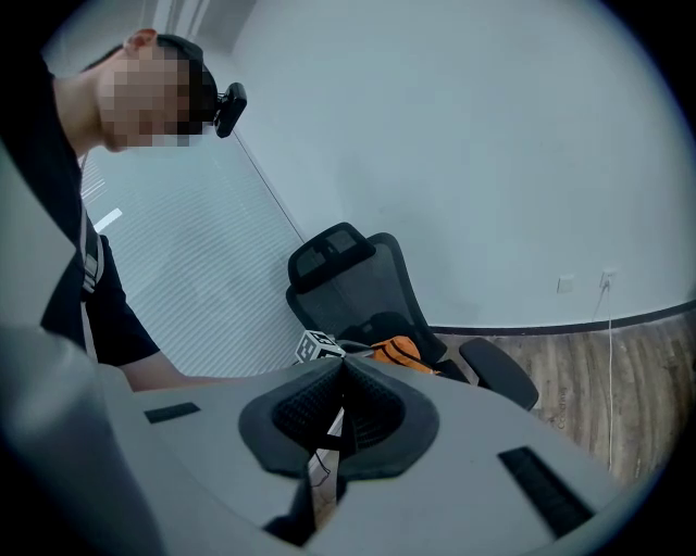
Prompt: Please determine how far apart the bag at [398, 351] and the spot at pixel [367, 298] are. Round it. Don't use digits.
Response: Twenty-five centimetres

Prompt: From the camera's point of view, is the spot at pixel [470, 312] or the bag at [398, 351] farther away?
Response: The spot at pixel [470, 312]

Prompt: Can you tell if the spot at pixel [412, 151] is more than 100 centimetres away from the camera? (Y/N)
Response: N

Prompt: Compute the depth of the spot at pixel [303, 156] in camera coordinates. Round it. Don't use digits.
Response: Seventy-seven centimetres

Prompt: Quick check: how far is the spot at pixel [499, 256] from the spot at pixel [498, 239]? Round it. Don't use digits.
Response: Nine centimetres

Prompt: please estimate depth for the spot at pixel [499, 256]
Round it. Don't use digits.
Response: Fifty-nine centimetres

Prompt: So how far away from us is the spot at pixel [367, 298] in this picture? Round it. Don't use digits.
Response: Sixty-three centimetres

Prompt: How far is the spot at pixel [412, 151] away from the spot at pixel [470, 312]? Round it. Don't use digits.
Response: Ninety-two centimetres

